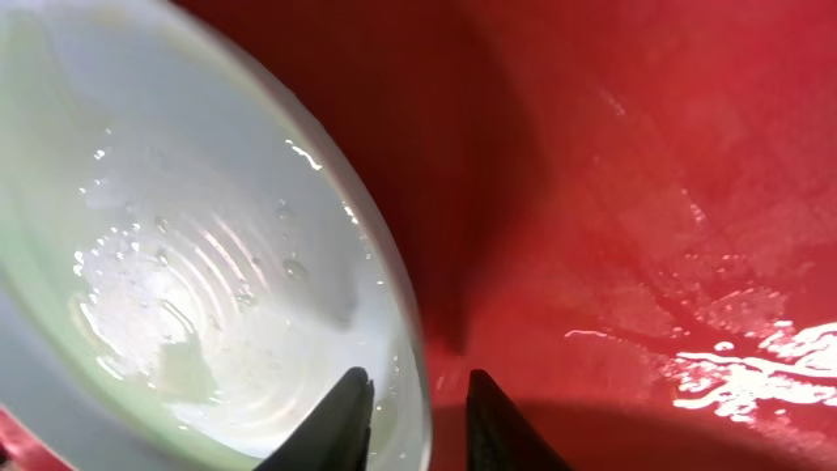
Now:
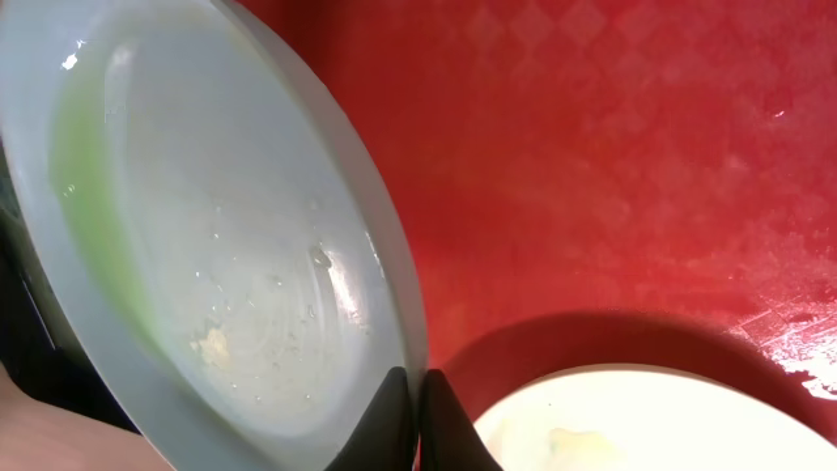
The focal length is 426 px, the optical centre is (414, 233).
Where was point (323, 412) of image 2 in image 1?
out of view
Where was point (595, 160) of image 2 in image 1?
[650, 102]
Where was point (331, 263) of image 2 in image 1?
moved
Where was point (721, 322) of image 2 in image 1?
out of view
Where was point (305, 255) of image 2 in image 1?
moved
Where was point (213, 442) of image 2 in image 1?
out of view
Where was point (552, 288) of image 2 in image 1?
[528, 357]
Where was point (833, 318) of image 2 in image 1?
out of view
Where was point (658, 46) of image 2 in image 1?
out of view
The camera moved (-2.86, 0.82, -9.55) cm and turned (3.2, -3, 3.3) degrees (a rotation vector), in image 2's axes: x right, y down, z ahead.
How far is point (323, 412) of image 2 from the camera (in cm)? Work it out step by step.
In image 1: out of view, so can't triangulate
Estimated depth ≈ 13.5 cm
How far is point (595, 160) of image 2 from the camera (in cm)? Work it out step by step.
In image 1: (650, 102)
Lens distortion: small
Corrected for the turn = (650, 102) rotated by (-3.2, 3, -3.3) degrees = (668, 110)
Parallax in x = 668 − 595 = 73 px
Pixels from centre = 668 − 414 = 254 px
Depth = (focal length × move right − pixels from centre × move ahead) ÷ parallax = (426 × (-2.86) − 254 × (-9.55)) ÷ 73 = (-1218.36 − (-2425.7)) ÷ 73 = 1207.34 ÷ 73 = 16.5 cm
